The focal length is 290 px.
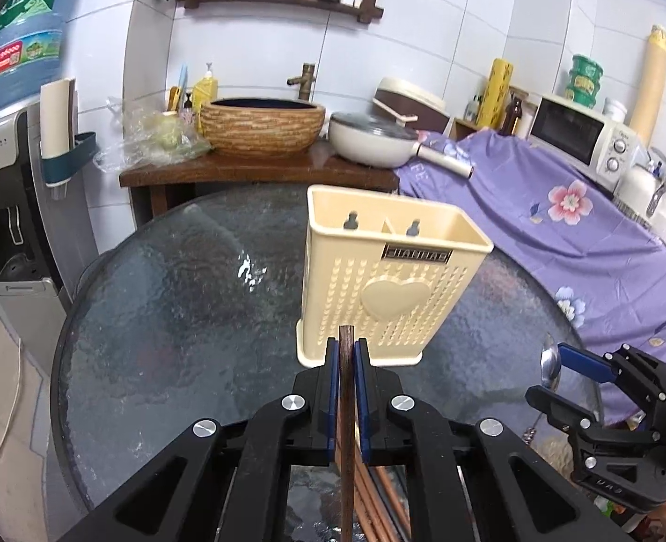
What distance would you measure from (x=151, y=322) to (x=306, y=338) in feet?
0.592

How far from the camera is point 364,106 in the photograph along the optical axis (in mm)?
1056

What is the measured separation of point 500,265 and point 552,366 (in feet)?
1.341

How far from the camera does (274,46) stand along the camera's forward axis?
2.668ft

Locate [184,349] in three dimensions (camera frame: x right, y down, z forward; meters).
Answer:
(-0.151, 0.078, 0.257)

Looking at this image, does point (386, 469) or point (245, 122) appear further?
point (245, 122)

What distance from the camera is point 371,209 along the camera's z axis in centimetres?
24.3

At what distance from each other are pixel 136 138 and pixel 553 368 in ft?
2.887

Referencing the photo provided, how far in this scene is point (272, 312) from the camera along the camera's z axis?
320mm

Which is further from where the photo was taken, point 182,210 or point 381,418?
point 182,210

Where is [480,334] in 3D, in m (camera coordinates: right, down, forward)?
(0.195, 0.085, 0.341)

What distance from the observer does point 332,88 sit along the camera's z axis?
98.0 cm

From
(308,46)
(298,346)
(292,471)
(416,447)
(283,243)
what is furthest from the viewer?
(308,46)

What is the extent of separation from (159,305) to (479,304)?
432 millimetres

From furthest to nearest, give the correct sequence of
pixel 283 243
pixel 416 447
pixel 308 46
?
pixel 308 46, pixel 283 243, pixel 416 447

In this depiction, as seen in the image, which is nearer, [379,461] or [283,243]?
[379,461]

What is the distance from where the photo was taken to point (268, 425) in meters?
0.064

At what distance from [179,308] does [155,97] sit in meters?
0.863

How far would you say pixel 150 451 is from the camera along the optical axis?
16.8cm

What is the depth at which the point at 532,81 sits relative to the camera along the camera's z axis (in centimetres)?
84.5

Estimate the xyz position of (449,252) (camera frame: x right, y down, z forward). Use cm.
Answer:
(8.3, -1.3, 19.5)

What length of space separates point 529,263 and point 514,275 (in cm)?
30.1

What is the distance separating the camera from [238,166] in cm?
67.1
